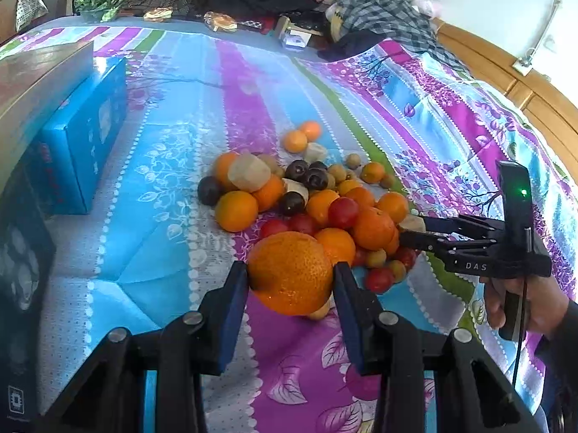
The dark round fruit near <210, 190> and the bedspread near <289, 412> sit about 19.3 cm from each other.
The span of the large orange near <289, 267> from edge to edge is 3.7 cm.
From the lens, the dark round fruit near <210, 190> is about 22.4 cm away.
